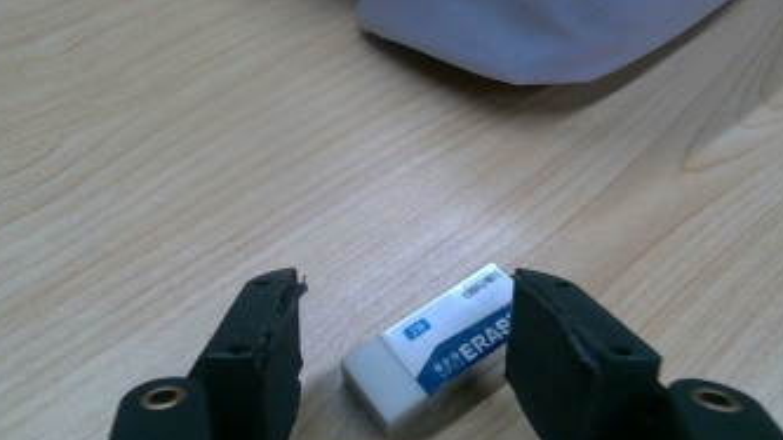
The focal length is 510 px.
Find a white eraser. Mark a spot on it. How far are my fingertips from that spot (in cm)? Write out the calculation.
Where the fingertips would meet: at (401, 309), depth ≈ 11.2 cm
White eraser: at (426, 351), depth ≈ 10.5 cm
Ahead = object depth − fingertip depth = 10.5 − 11.2 = -0.7 cm
Right of the fingertips ≈ 0.5 cm
Down from the fingertips ≈ 0.8 cm
Distance = √(ahead² + right² + down²) = √((-0.7)² + 0.5² + 0.8²) = 1.2 cm
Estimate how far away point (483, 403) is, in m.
0.111
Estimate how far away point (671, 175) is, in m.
0.147
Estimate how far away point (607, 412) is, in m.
0.068
